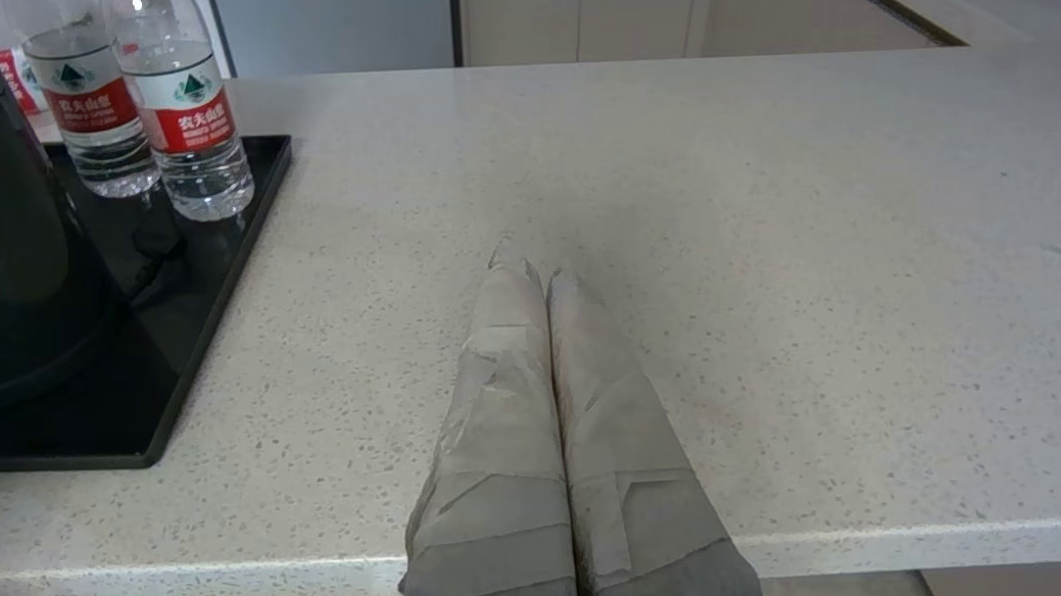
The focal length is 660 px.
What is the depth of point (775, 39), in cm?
132.4
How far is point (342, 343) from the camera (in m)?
0.39
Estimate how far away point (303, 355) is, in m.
0.39
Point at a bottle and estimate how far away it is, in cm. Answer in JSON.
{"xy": [150, 10], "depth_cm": 41.3}
